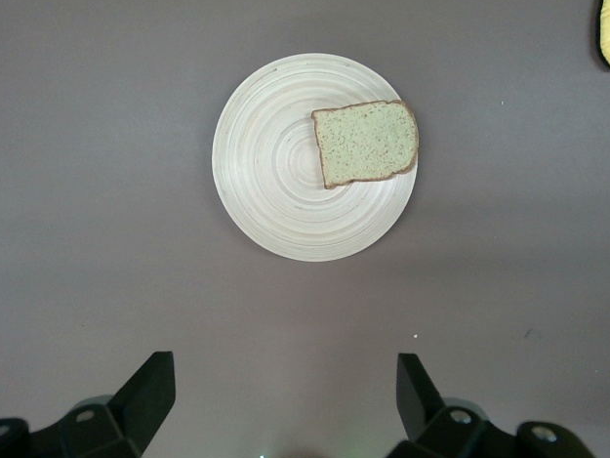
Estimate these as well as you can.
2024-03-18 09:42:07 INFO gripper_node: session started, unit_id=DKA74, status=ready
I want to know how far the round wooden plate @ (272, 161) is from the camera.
0.586 m

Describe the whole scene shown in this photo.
A slice of bread with a brown crust rests on a round, pale plate with a swirling ring pattern, set on a plain grey surface. Two black gripper fingers reach in from the bottom corners. Part of a yellow object with a dark edge shows at the top right.

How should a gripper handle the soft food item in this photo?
Grip the bread slice lightly by its crust so it doesn't get squashed or torn.

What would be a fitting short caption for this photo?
Bread slice on a round plate

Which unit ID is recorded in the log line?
DKA74

